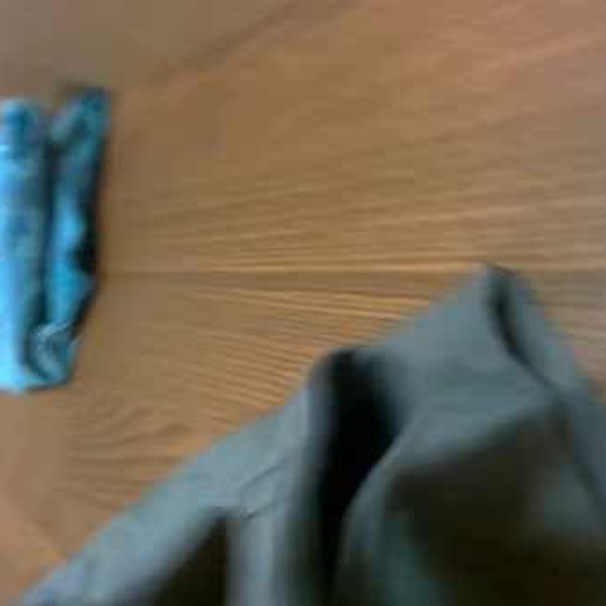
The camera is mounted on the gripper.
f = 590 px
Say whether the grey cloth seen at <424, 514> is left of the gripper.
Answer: No
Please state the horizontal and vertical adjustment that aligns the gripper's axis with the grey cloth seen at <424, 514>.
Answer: Right by 3.7 cm / down by 6.3 cm
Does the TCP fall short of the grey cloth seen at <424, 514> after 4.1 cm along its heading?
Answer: Yes
